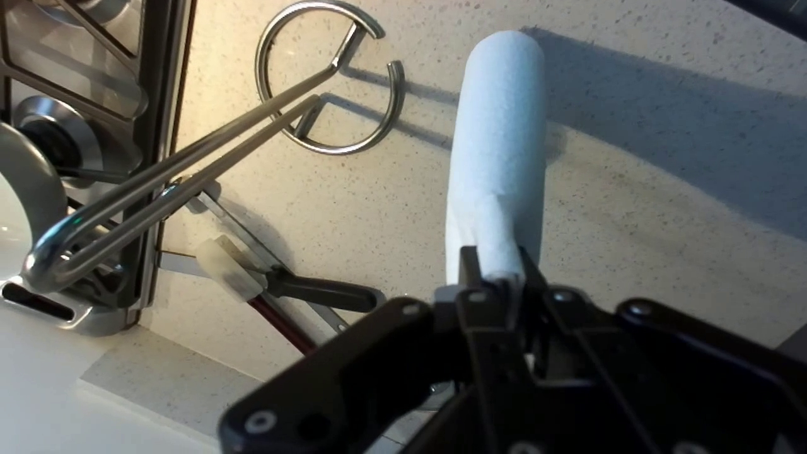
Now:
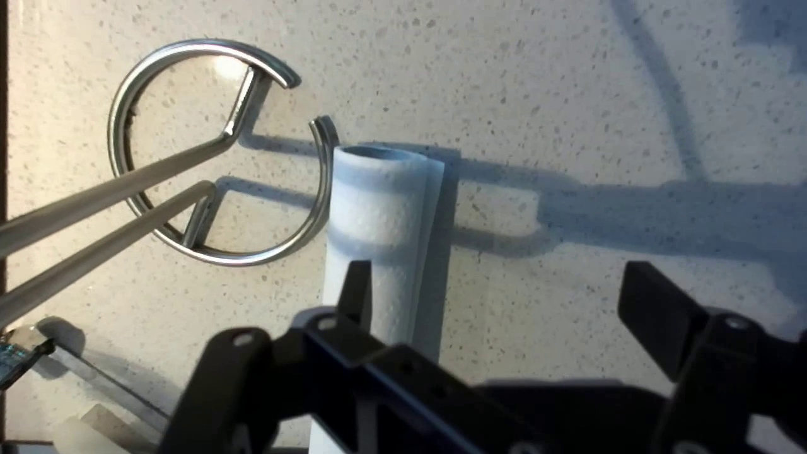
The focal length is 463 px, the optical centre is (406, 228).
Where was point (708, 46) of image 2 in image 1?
[664, 44]
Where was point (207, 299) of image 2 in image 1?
[304, 174]
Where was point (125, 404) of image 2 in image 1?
[241, 237]
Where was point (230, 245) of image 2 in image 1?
[323, 140]
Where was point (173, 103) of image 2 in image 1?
[299, 39]
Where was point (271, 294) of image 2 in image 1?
[346, 176]
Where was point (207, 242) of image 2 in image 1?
[309, 135]
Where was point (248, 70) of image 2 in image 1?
[352, 23]
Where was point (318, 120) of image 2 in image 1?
[393, 62]
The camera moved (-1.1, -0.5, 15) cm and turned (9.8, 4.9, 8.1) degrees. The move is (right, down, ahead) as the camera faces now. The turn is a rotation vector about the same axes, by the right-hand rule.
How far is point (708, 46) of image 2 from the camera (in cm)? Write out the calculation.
Match in image 1: (664, 44)
Lens distortion: small
Without the rotation = (664, 44) rotated by (-9.8, -4.9, -8.1) degrees = (582, 108)
Shift in x = 582 - 708 = -126 px
Pixels from centre = 582 - 406 = 176 px
Depth = (focal length * move right - pixels from centre * move ahead) / shift = (463 * (-1.1) - 176 * 15) / (-126) = (-509.3 - 2640) / (-126) = -3149.3 / (-126) = 25.0 cm
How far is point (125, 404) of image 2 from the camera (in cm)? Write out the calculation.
Match in image 1: (241, 237)
Lens distortion: small
Without the rotation = (241, 237) rotated by (-9.8, -4.9, -8.1) degrees = (199, 347)
Shift in x = 199 - 125 = 74 px
Pixels from centre = 199 - 406 = -207 px
Depth = (focal length * move right - pixels from centre * move ahead) / shift = (463 * (-1.1) - (-207) * 15) / 74 = (-509.3 - (-3105)) / 74 = 2595.7 / 74 = 35.1 cm
